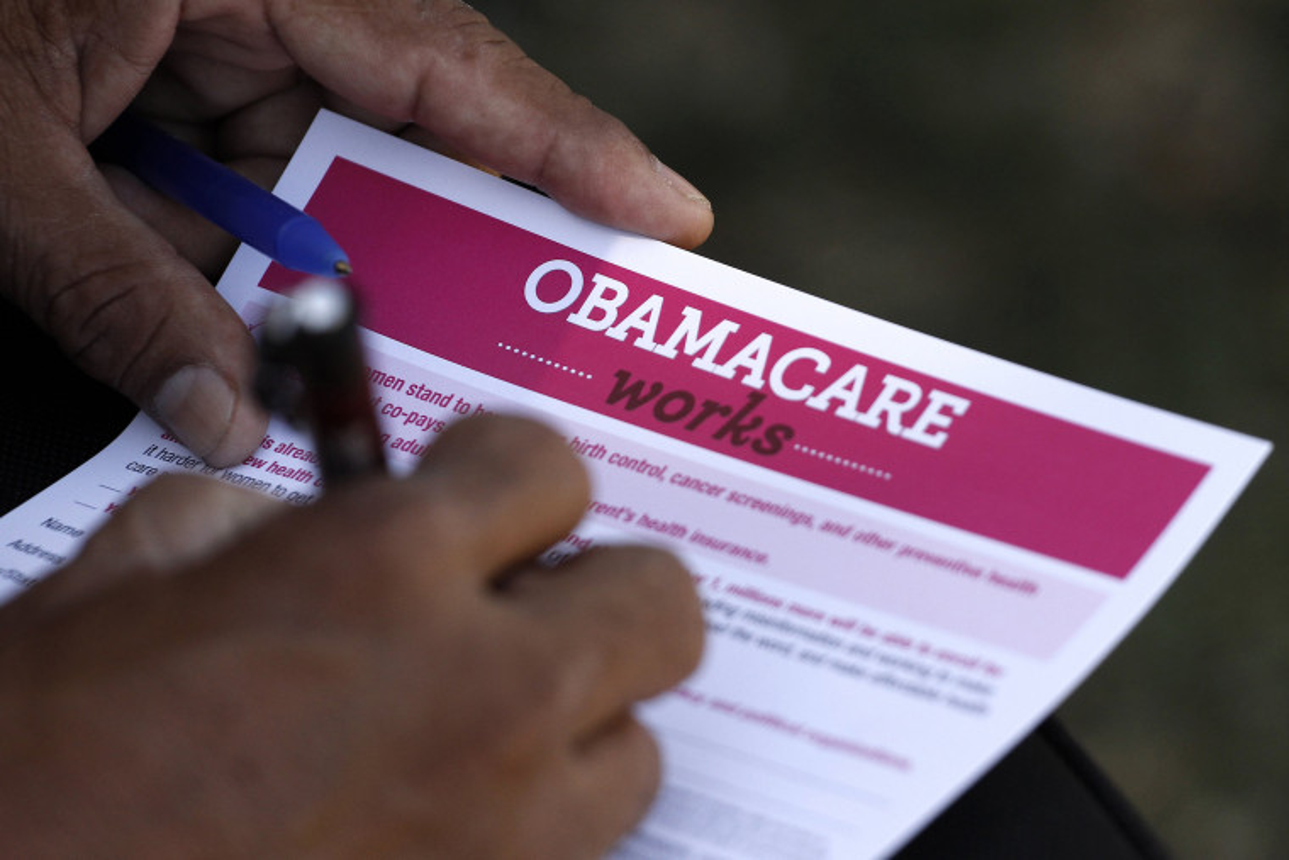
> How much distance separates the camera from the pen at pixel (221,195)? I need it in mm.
Looks like 407 mm.
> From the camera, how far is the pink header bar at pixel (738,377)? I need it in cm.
Looks like 39.3 cm.
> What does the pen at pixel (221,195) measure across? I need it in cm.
About 1.1 cm, judging by the image.
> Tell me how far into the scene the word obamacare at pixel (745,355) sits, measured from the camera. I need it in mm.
395 mm or so.
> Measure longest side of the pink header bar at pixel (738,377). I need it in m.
That's around 0.182 m.
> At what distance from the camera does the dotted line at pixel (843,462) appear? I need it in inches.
The depth is 15.0 in.
